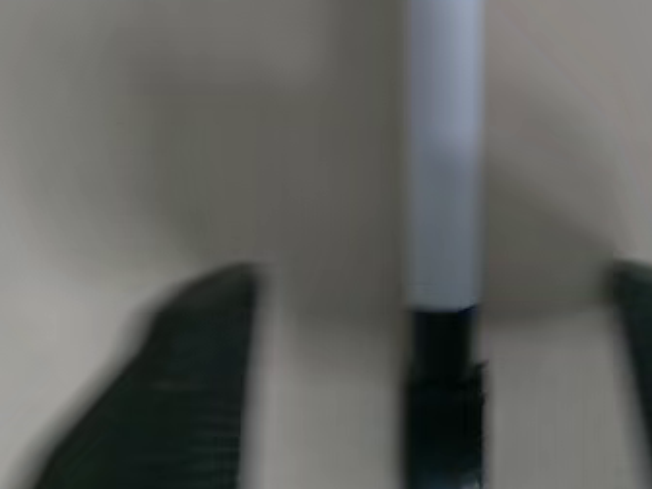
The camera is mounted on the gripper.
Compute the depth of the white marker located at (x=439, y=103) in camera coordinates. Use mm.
91 mm
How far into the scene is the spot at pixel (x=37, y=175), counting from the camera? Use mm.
104 mm
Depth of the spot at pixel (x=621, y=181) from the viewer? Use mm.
92 mm
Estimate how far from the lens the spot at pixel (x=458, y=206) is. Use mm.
94 mm
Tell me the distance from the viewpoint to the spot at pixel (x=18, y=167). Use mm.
104 mm
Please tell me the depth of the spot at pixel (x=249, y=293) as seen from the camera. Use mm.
92 mm
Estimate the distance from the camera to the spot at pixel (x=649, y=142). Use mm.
91 mm
